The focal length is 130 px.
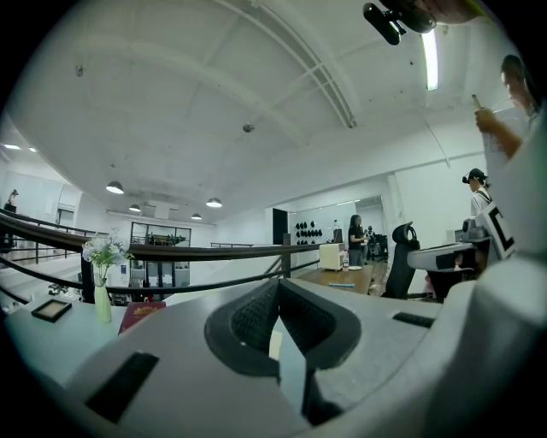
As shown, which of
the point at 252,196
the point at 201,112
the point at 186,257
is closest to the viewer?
the point at 186,257

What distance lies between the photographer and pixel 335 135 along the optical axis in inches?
97.68

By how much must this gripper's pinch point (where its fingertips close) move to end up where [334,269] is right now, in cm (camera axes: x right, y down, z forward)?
(60.2, 48.1, 109.5)

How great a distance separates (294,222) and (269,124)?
3569mm

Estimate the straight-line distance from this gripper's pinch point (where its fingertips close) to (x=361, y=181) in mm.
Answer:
2782

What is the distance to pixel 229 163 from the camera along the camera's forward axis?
3.579m

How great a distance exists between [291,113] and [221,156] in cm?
215.6

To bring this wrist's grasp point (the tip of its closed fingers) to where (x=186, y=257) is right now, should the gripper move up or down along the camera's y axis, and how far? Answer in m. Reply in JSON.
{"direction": "down", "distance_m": 0.161}

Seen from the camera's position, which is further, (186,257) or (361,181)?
(361,181)

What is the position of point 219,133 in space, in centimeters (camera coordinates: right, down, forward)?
(-128.2, -193.0, 250.2)

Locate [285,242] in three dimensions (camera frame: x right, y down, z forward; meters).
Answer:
(0.252, 0.654, 3.279)

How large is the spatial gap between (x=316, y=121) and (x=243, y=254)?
300.1cm

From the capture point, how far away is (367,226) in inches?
159.42

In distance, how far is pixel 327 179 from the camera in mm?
2583

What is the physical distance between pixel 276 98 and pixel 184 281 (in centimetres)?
826.4

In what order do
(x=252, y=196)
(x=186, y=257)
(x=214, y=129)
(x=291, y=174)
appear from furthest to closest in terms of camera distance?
1. (x=252, y=196)
2. (x=291, y=174)
3. (x=214, y=129)
4. (x=186, y=257)

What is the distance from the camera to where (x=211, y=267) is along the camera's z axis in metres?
5.757

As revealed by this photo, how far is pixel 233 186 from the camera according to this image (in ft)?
15.780

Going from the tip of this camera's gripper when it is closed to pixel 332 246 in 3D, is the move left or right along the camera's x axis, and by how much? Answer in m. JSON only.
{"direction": "right", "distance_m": 0.583}

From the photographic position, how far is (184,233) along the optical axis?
17.614 feet

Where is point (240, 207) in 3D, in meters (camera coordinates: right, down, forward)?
(-1.275, -0.361, 4.623)

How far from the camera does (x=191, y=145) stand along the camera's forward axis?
8.814 feet

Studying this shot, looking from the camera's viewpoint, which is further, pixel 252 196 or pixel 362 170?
pixel 252 196

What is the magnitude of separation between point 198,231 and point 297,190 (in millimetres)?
5019

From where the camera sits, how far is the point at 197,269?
19.417 feet

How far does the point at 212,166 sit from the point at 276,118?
2387mm
